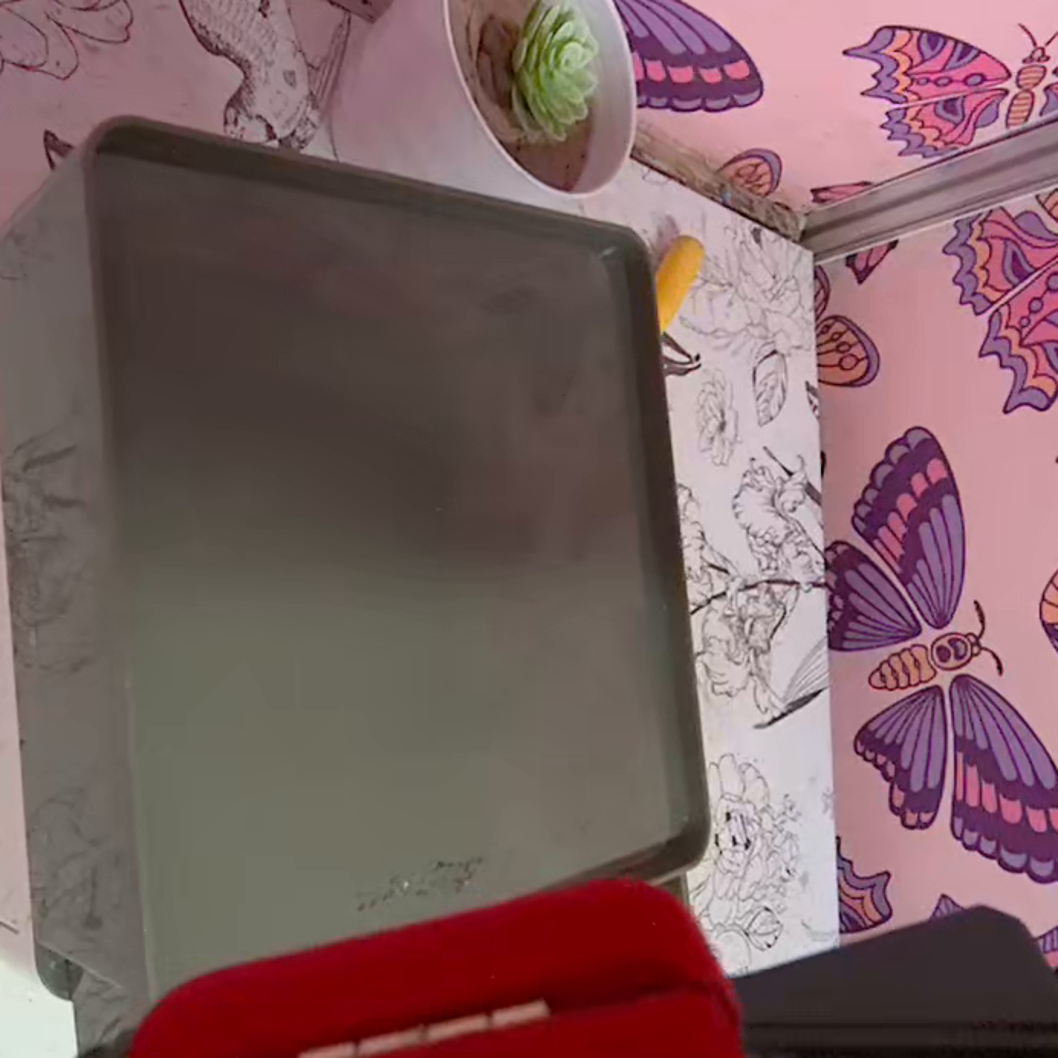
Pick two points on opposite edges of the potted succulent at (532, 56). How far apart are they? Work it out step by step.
Real span ≈ 13.1 cm
Edges: (379, 20), (632, 80)
Span in the image = √((632 − 379)² + (80 − 20)²) = 260 px
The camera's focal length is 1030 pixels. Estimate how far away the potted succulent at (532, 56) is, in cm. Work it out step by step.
Distance from the camera = focal length × real span ÷ span in the image = 1030 × 13.1 ÷ 260 = 51.9 cm
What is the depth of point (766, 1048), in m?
0.114
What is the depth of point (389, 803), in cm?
26.4
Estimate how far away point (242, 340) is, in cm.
24.5
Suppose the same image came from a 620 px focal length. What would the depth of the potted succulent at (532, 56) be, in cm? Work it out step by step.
Distance from the camera = focal length × real span ÷ span in the image = 620 × 13.1 ÷ 260 = 31.2 cm
